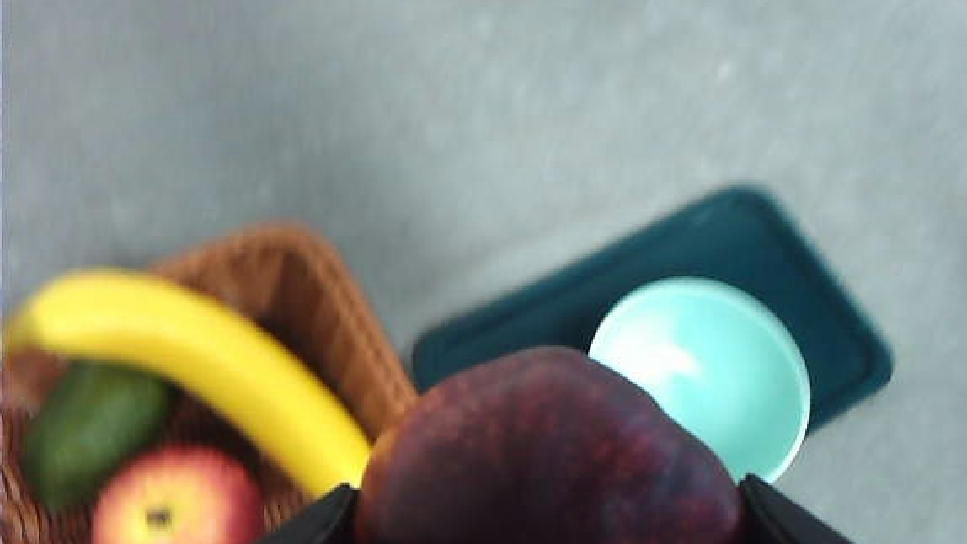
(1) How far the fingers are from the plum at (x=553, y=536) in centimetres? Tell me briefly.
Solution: The plum at (x=553, y=536) lies roughly 3.0 centimetres from the fingertips.
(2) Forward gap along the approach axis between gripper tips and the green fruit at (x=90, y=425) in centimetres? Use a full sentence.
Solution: The forward distance from the fingertips along the tool axis to the green fruit at (x=90, y=425) is 20.9 centimetres.
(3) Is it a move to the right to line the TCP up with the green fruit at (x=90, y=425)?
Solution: No.
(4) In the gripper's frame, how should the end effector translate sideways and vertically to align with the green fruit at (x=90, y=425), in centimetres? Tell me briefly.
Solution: Go 21.3 centimetres to the left and 9.9 centimetres down.
